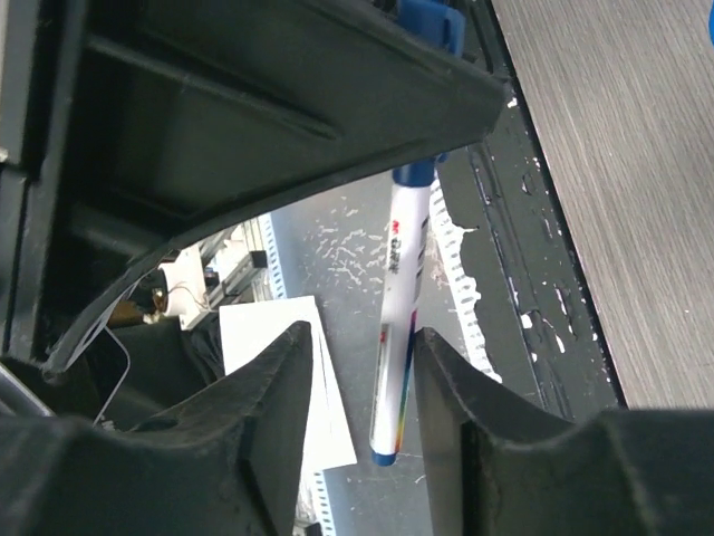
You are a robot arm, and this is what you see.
Depth to the spot at pixel (29,296), please. Measure in centimetres. approximately 10.3 cm
How far is the spot at pixel (569,125) from where the picture was taken in centimetres? approximately 35.3 cm
The spot at pixel (533,217): less than 90 cm from camera? Write 1 for yes and 0 for no. 1
If you measured straight from the spot at pixel (460,123) to the spot at pixel (184,242) with a ruler, what would you get in centimetres? approximately 6.6 cm
Depth to the spot at pixel (453,390), please. Measure in centimetres. approximately 8.9 cm
